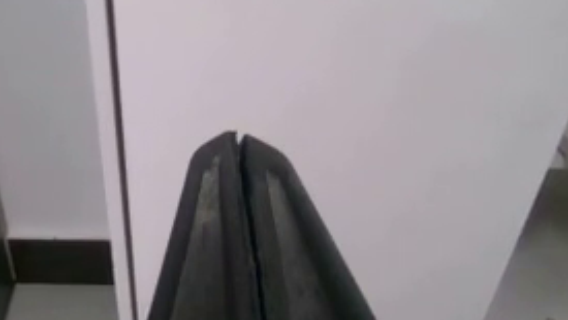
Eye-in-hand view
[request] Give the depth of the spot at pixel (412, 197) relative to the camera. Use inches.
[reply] 16 inches
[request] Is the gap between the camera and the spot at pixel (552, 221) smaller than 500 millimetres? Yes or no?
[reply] no
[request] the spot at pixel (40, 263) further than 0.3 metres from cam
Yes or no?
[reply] yes
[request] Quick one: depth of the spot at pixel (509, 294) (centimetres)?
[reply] 64 centimetres
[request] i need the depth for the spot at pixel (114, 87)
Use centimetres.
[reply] 34 centimetres
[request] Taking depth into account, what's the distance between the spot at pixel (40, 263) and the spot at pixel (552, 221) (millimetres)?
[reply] 537 millimetres
